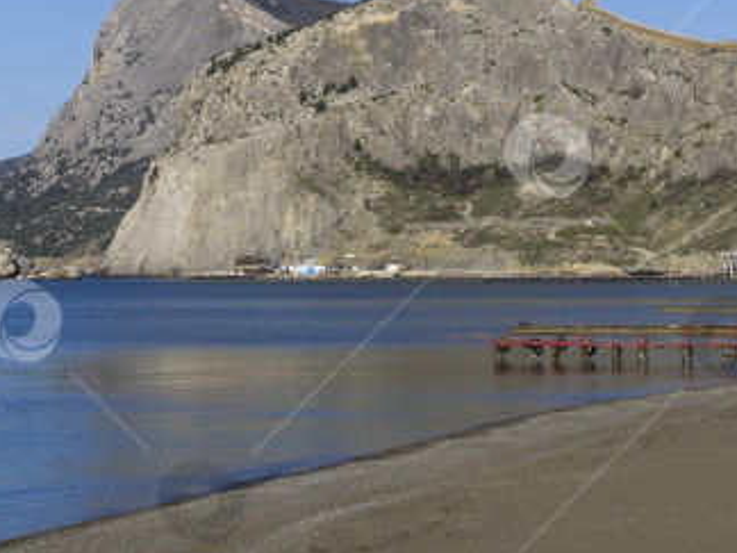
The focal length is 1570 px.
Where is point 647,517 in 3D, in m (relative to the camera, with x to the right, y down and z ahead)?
(4.59, 4.02, 27.52)

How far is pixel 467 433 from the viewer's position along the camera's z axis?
4632cm

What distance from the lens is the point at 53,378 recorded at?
77.6m

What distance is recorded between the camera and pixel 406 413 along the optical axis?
2165 inches

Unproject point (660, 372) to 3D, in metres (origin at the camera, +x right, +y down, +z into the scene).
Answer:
(13.13, 4.30, 74.52)

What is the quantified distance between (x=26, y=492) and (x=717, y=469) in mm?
15512

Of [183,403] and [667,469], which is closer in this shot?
[667,469]

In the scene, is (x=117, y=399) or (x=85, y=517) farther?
(x=117, y=399)

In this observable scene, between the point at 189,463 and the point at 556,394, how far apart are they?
78.7 feet

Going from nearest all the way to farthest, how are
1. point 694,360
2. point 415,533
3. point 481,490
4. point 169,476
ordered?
point 415,533, point 481,490, point 169,476, point 694,360

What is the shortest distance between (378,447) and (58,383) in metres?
33.6

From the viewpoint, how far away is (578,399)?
2365 inches

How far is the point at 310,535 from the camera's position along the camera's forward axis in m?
27.4

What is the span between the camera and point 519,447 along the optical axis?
136 feet

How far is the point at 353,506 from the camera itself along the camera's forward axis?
3120 cm

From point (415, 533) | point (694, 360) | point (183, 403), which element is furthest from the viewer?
point (694, 360)

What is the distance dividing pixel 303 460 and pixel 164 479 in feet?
14.7

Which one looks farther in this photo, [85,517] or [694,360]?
[694,360]

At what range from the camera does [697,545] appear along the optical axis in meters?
24.6

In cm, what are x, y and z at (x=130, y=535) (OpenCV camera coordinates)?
(-438, 479, 2892)

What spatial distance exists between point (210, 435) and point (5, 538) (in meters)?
18.9

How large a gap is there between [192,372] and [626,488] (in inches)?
1981

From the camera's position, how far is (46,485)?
125ft
